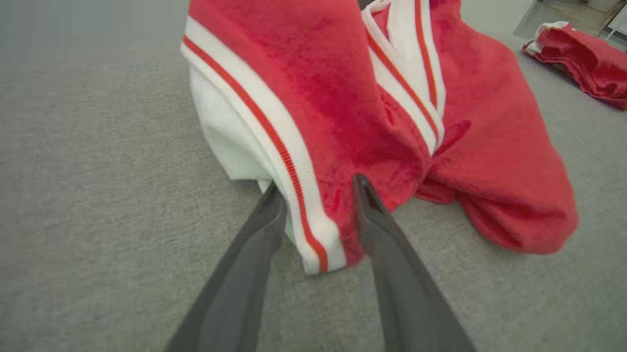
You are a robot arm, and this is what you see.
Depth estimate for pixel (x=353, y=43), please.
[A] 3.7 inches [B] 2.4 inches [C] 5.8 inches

[A]

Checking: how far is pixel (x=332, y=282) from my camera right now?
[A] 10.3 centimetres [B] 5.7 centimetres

[A]

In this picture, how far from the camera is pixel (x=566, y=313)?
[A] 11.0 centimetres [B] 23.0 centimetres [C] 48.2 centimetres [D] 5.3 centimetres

[A]

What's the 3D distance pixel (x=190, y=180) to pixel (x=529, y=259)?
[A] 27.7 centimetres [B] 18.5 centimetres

[B]

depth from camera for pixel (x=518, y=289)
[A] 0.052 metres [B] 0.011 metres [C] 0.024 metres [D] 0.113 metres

[D]

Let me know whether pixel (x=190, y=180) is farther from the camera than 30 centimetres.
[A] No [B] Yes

[A]

